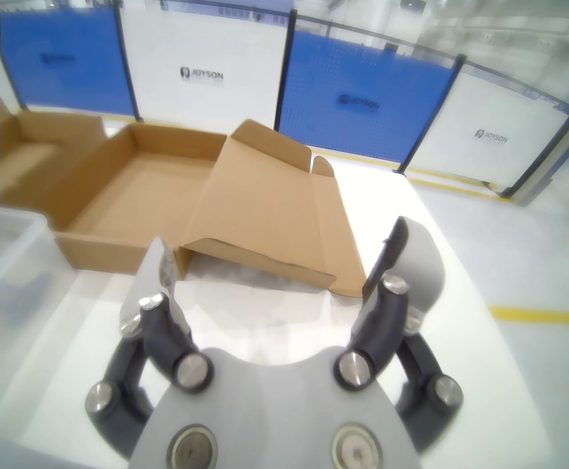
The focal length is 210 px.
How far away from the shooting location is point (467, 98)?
191.2cm

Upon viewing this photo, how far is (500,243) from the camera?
6.067 feet

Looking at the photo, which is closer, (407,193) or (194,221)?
(194,221)

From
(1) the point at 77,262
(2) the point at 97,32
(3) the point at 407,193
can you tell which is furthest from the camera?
(2) the point at 97,32

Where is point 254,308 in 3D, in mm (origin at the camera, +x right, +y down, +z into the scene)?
(-30, 104, 275)

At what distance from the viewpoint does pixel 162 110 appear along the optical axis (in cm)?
221.0

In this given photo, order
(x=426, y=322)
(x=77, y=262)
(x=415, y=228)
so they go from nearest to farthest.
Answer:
(x=415, y=228)
(x=77, y=262)
(x=426, y=322)

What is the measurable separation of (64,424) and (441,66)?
2.83 meters

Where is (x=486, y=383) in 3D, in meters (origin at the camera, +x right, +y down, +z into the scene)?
(0.270, 0.199, 0.245)

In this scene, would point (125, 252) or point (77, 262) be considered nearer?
point (125, 252)

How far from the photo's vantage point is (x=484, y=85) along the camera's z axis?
71.23 inches

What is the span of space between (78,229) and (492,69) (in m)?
3.05

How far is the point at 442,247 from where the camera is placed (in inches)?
16.15

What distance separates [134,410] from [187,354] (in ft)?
0.09

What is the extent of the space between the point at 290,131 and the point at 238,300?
2.30m

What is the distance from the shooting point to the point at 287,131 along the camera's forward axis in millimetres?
2267

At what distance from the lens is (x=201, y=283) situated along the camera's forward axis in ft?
0.95

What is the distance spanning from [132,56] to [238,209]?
2.55 metres

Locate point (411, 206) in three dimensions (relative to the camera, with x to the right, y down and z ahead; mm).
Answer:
(316, -50, 492)

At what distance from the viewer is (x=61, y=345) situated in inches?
8.44

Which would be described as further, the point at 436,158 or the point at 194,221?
the point at 436,158

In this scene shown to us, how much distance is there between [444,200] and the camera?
7.234 feet

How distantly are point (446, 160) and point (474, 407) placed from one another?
9.630 ft
